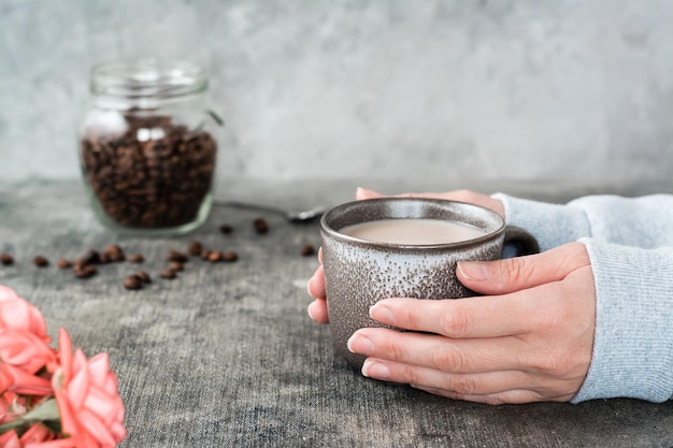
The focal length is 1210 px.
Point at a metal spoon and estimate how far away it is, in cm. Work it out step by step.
Location: (276, 210)
Edge pixels: (213, 201), (321, 215)
Size in the image = √((321 - 213)² + (215 - 201)²) = 109 px
Actual size ≈ 8.4 cm
Distance from the camera = focal length × actual size / size in the image = 1210 × 8.4 / 109 = 93.2 cm
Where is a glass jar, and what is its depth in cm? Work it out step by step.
Location: (149, 145)
Edge pixels: (143, 59), (154, 233)
Size in the image = √((154 - 143)² + (233 - 59)²) = 174 px
Actual size ≈ 12.6 cm
Distance from the camera = focal length × actual size / size in the image = 1210 × 12.6 / 174 = 87.6 cm
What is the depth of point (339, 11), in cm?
102.0
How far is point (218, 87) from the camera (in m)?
1.04
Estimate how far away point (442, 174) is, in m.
1.07
